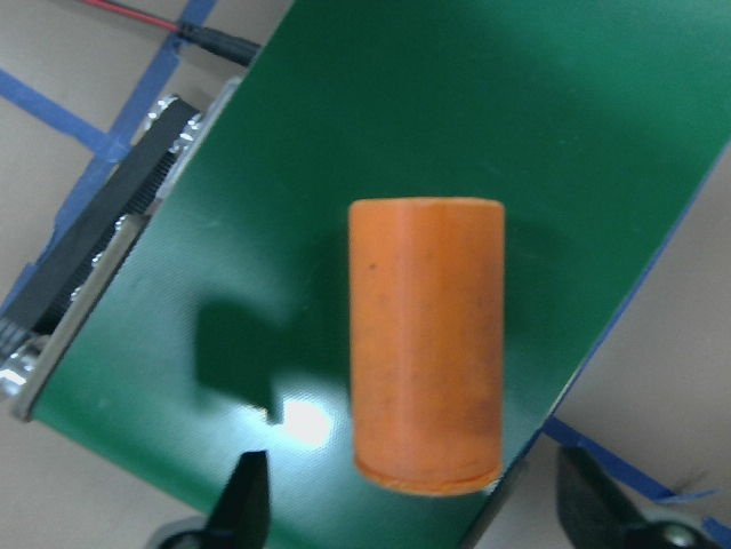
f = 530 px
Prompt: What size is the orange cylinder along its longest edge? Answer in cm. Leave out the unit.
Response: 8.3

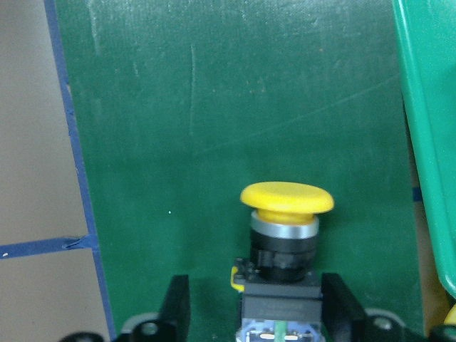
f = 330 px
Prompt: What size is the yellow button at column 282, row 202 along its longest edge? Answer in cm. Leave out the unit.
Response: 3.9

